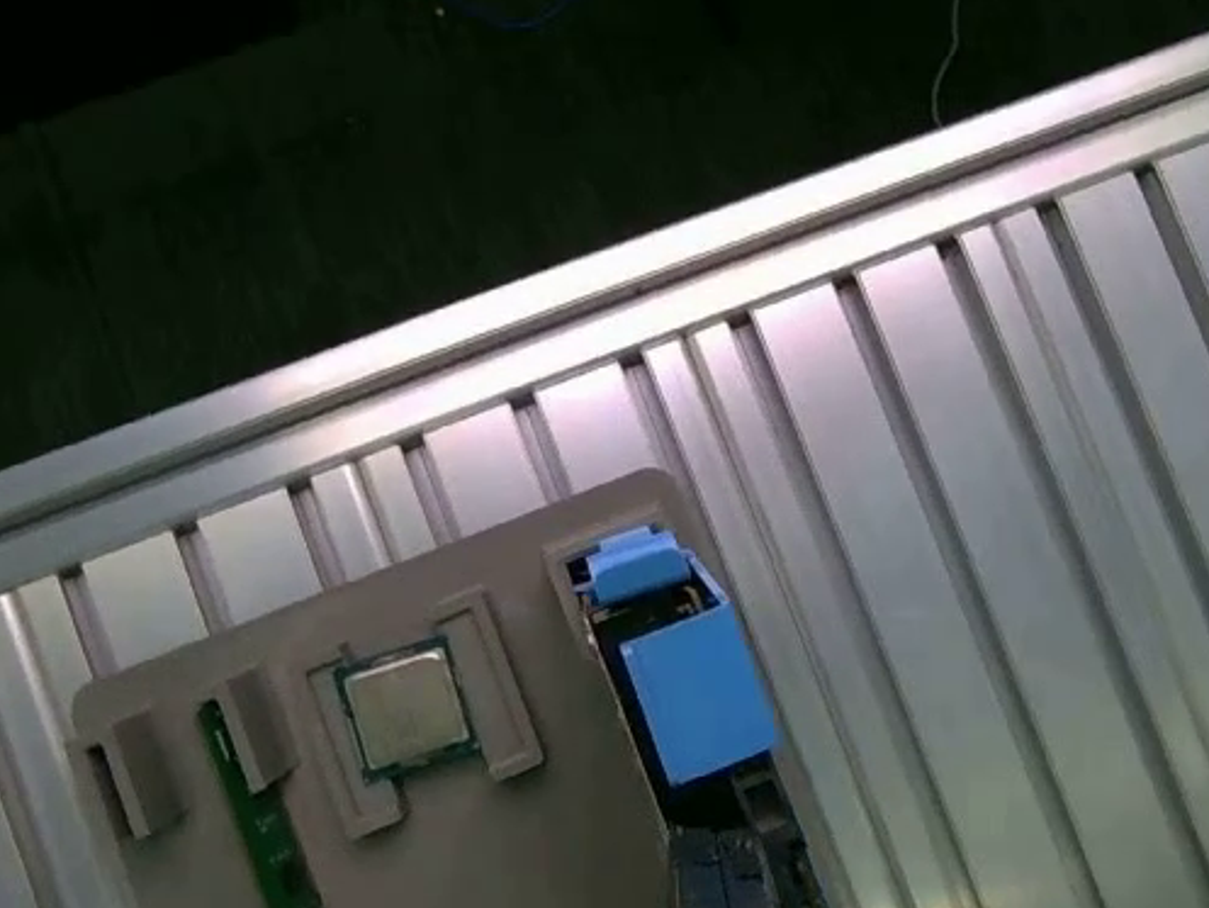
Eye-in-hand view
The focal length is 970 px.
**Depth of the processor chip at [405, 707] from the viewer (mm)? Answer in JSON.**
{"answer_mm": 297}

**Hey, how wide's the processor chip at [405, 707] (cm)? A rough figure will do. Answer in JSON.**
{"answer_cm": 3}

